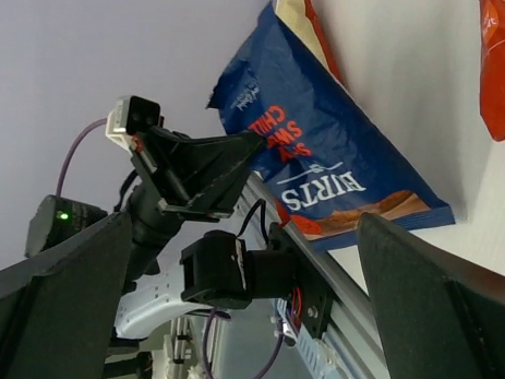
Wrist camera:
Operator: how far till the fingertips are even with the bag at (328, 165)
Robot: 11.9 cm
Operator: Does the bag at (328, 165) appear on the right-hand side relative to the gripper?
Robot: yes
